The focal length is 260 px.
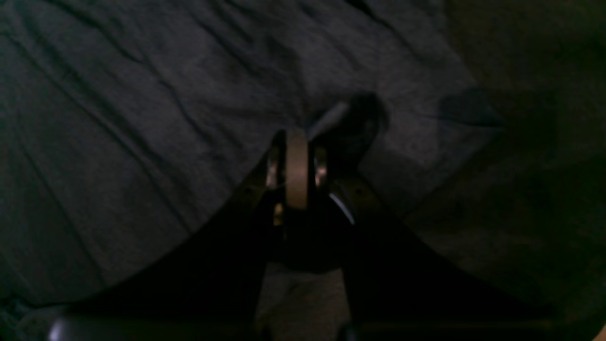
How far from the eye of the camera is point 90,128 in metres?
0.193

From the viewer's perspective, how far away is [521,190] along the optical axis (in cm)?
12.3

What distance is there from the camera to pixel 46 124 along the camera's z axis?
0.205 m

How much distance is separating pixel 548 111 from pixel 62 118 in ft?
1.014

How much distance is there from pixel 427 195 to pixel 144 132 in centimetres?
18.4

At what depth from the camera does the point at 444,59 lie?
120 millimetres

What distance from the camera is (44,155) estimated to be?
0.702 feet

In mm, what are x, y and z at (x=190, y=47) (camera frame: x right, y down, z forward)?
(-68, -74, 156)

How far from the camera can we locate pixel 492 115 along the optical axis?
0.121 metres

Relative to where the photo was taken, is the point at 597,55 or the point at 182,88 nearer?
the point at 597,55

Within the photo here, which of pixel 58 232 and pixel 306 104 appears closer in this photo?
pixel 306 104

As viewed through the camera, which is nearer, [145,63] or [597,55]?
[597,55]

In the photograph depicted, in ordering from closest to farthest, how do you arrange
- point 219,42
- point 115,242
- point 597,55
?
point 597,55, point 219,42, point 115,242

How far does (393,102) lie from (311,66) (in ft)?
0.152

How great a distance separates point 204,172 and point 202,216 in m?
0.033

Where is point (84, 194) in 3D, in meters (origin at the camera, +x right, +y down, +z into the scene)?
(-0.179, 0.020, 0.212)

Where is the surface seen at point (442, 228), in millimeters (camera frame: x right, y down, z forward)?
(68, 28, 126)

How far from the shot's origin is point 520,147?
0.122 meters

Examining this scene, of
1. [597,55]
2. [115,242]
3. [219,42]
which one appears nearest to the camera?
[597,55]

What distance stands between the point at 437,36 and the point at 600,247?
125 mm

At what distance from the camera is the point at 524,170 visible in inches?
4.83

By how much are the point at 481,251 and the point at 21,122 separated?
34.0cm

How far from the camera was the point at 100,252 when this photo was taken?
22.3 cm
